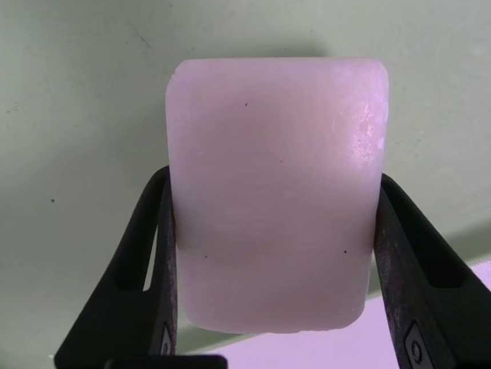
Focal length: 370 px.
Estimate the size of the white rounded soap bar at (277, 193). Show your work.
Physical size ≈ 8.8 cm
Endpoints: (277, 59), (277, 332)
Size in pixels = 332 - 59 = 273 px
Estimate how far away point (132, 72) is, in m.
0.134
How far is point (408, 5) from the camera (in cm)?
11.6
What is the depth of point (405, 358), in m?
0.089
